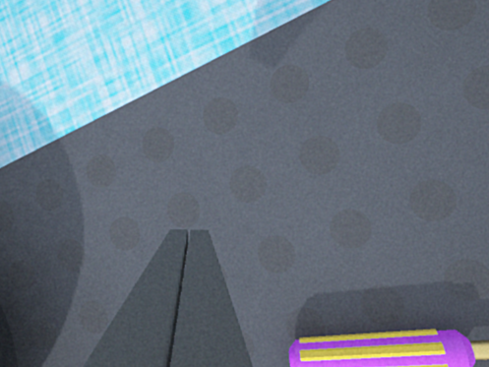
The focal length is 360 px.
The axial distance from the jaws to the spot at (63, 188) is 7.0cm.
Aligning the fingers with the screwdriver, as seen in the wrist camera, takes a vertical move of 4.8cm down.
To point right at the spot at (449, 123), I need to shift 9.9cm to the right and 2.8cm up.
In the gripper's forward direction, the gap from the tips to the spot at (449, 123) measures 4.0cm.
